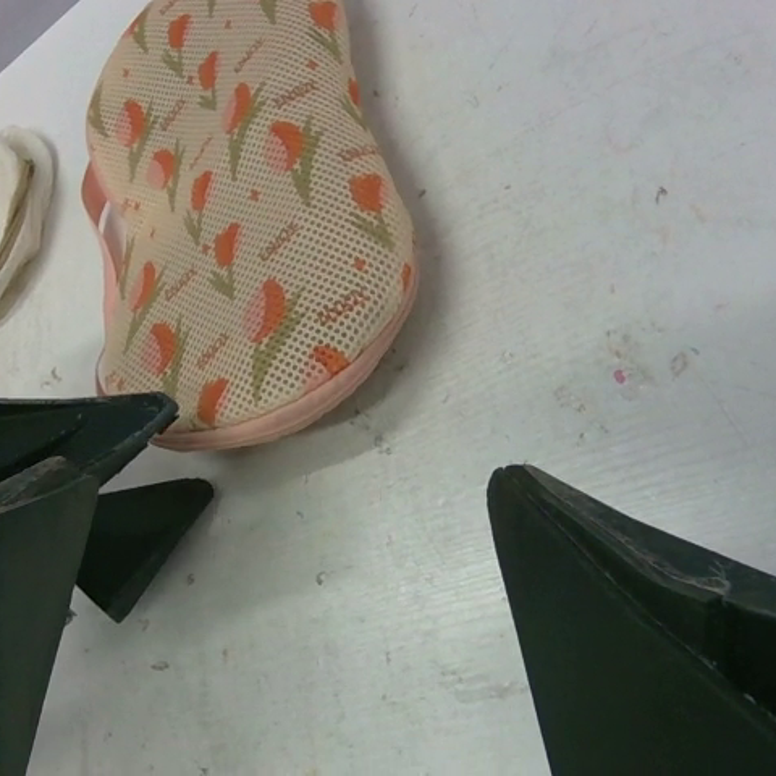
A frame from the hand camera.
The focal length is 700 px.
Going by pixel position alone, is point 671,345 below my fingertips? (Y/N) N.
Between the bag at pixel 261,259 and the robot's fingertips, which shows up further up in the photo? The bag at pixel 261,259 is further up in the photo.
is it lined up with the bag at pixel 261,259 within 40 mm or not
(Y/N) N.
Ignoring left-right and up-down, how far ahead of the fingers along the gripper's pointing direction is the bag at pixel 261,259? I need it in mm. Still 163 mm.
